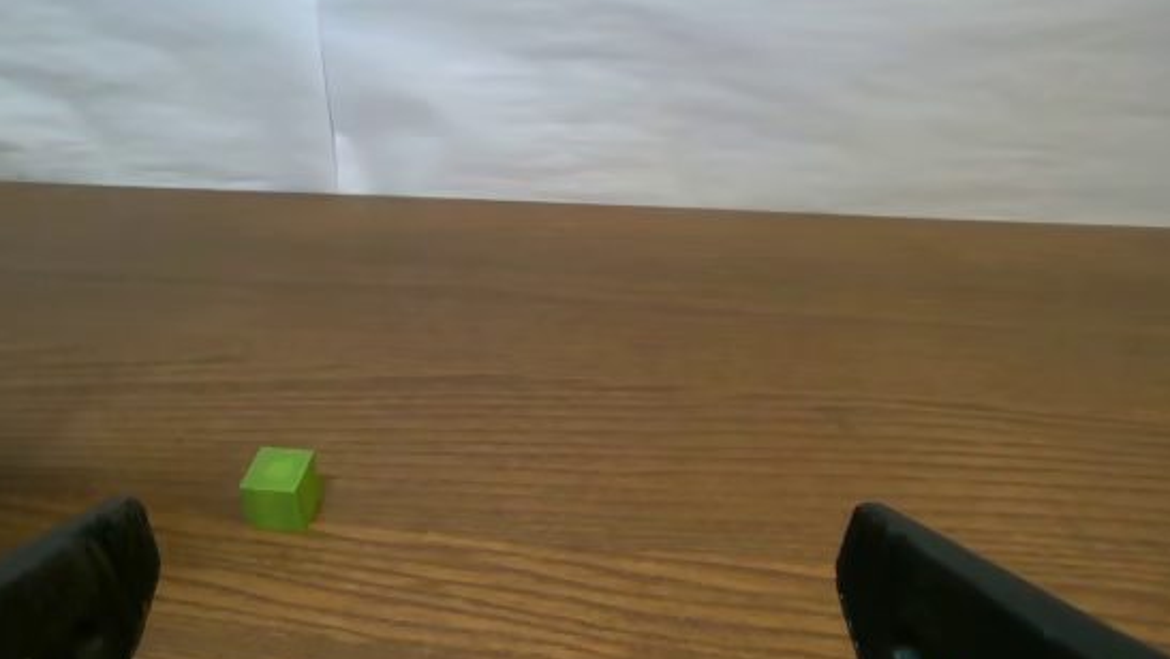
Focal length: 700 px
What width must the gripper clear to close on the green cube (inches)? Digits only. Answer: 1.4
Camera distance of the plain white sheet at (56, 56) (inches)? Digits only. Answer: 24.7
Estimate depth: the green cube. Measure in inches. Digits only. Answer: 12.0
